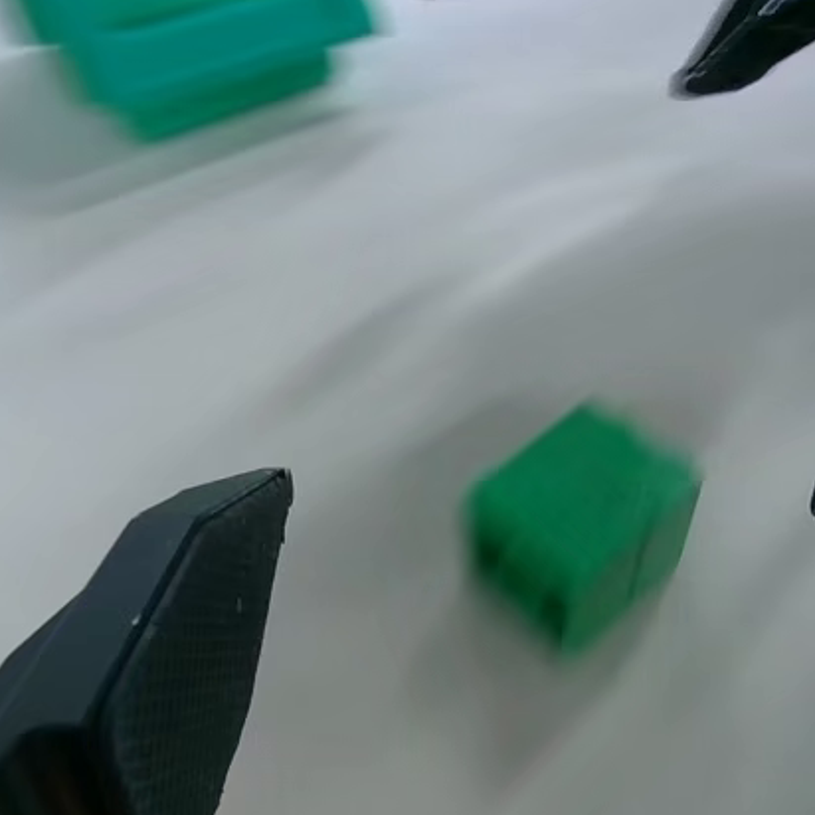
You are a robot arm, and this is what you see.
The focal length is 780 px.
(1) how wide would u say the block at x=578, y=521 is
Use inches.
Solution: 1.9 inches.
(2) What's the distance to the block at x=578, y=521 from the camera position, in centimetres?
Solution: 15.6 centimetres.
